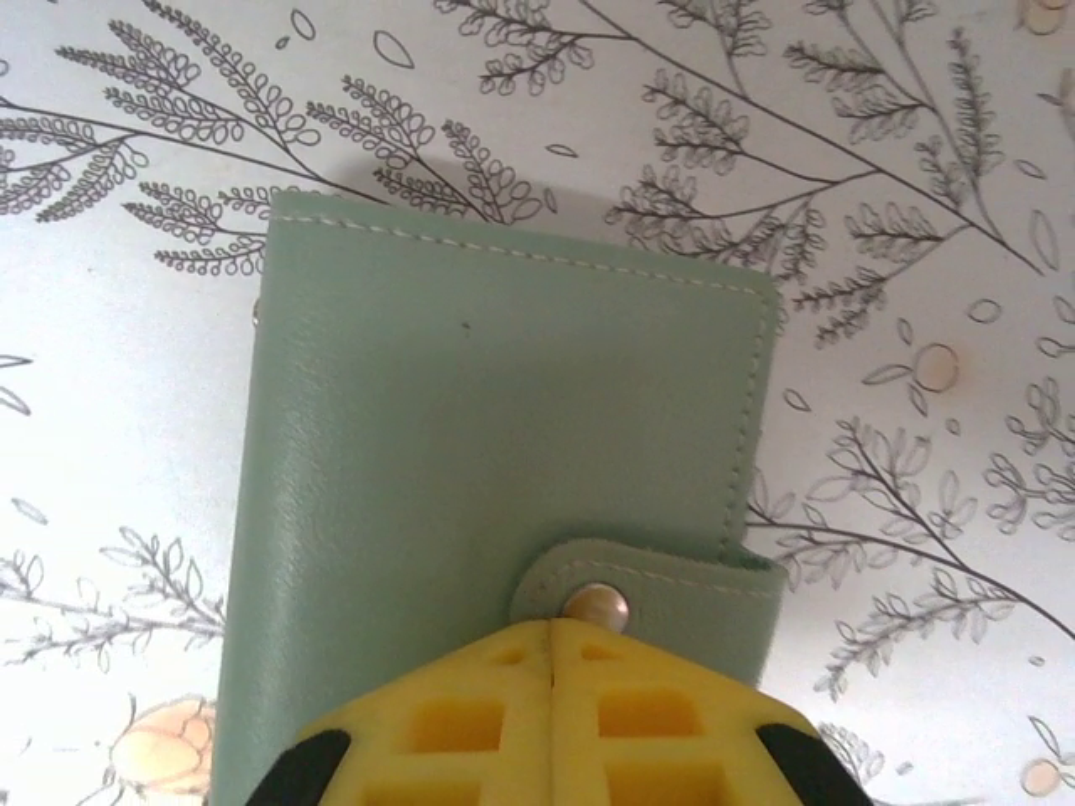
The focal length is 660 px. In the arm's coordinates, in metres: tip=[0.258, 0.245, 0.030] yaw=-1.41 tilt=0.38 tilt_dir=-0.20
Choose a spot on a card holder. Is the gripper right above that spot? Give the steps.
Card holder: pixel (504, 420)
Where the gripper would land: (533, 603)
Gap right in the image ≈ -0.006 m
Gap up in the image ≈ 0.032 m
Image right, in the arm's axes = (cos(yaw), sin(yaw)) = (cos(-1.41), sin(-1.41)) = (0.160, -0.987)
Image up, in the arm's axes = (-sin(yaw), cos(yaw)) = (0.987, 0.160)
Move = gap right × image right + gap up × image up = -0.006 × (0.160, -0.987) + 0.032 × (0.987, 0.160) = (0.031, 0.011) m
New position = tip + move = (0.258, 0.245) + (0.031, 0.011) = (0.289, 0.256) m
Distance to move = √(0.031² + 0.011²) = 0.033 m
Lined up (within 0.02 m)? 0.033 ≥ 0.02, so no
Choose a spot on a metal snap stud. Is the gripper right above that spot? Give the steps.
Metal snap stud: pixel (593, 605)
Where the gripper would land: (533, 603)
Gap right in the image ≈ 0.007 m
Gap up in the image ≈ 0.005 m
Image right, in the arm's axes = (cos(yaw), sin(yaw)) = (cos(-1.41), sin(-1.41)) = (0.160, -0.987)
Image up, in the arm's axes = (-sin(yaw), cos(yaw)) = (0.987, 0.160)
Move = gap right × image right + gap up × image up = 0.007 × (0.160, -0.987) + 0.005 × (0.987, 0.160) = (0.006, -0.006) m
New position = tip + move = (0.258, 0.245) + (0.006, -0.006) = (0.264, 0.239) m
Distance to move = √(0.006² + (-0.006)²) = 0.008 m
Lined up (within 0.02 m)? 0.008 < 0.02, so yes
